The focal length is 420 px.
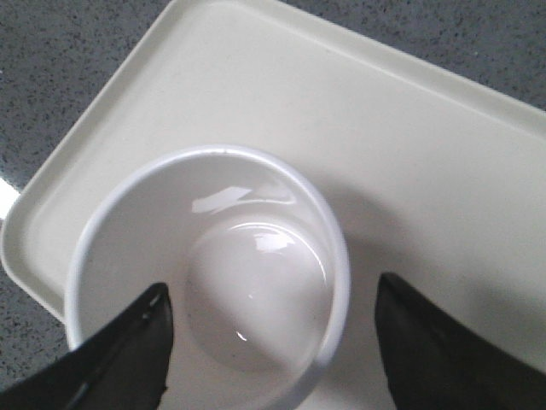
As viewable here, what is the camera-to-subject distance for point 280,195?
16.3cm

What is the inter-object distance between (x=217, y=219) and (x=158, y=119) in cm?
9.9

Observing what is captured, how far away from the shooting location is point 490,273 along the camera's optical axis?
0.204 metres

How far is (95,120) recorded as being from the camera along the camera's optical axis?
258 millimetres

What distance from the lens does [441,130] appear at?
0.229m

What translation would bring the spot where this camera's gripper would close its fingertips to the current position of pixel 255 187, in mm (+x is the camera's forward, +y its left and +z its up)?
(45, 9, 35)

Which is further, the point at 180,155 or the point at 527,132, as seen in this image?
the point at 527,132

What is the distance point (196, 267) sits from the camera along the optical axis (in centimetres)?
20.9

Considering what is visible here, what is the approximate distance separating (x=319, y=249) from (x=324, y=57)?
0.383ft

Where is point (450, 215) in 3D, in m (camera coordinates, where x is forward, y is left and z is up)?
(0.215, -0.092, -0.010)

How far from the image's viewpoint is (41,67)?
0.289 m

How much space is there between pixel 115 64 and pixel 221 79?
7.5cm

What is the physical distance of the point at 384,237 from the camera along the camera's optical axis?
0.714 ft

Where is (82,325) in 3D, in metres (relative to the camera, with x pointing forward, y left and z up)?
(0.135, 0.060, -0.042)

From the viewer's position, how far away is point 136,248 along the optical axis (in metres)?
0.160

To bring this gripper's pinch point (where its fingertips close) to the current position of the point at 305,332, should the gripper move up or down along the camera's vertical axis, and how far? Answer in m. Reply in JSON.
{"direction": "down", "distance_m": 0.037}

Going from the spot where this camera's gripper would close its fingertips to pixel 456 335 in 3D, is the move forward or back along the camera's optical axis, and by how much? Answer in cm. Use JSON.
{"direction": "back", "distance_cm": 3.5}

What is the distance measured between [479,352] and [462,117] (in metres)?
0.181

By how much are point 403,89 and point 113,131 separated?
0.176m

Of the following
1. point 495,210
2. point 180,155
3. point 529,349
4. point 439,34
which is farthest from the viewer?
point 439,34

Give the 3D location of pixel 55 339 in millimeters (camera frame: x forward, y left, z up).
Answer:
(231, 117, -79)

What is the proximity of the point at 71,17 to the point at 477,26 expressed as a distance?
267mm

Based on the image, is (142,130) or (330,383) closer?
(330,383)

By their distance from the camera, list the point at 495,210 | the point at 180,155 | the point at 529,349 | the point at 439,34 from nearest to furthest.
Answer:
the point at 180,155
the point at 529,349
the point at 495,210
the point at 439,34

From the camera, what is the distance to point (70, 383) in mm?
69

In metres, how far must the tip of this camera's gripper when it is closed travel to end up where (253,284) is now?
0.105

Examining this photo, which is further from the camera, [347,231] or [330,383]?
[347,231]
